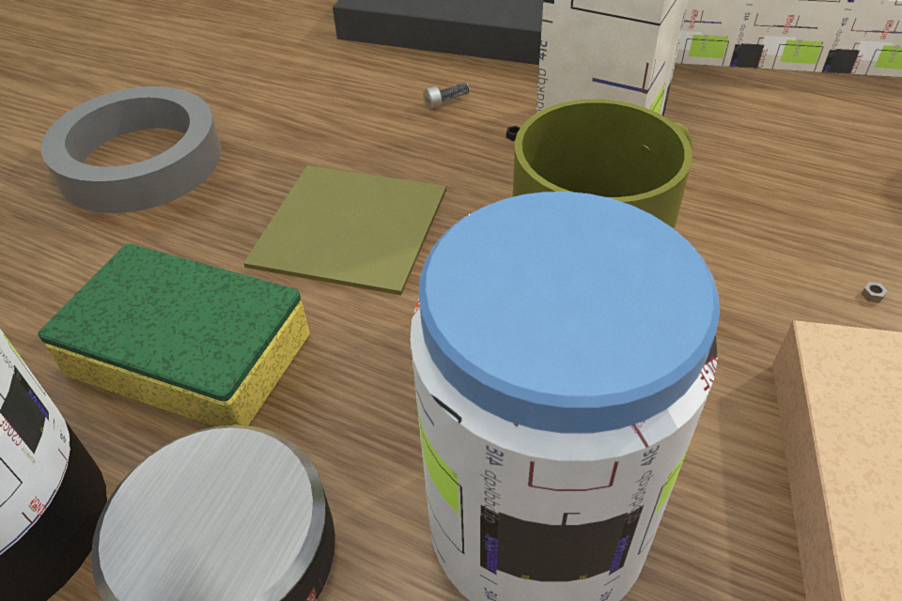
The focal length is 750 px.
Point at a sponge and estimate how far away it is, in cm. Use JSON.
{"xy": [178, 335], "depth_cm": 33.8}
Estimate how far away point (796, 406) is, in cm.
31.6
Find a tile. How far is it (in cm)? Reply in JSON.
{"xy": [349, 229], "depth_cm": 42.9}
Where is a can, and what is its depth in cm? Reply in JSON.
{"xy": [216, 523], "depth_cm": 27.2}
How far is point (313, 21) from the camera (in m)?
0.613
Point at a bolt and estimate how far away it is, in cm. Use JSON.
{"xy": [443, 95], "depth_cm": 51.2}
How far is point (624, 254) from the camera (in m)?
0.209
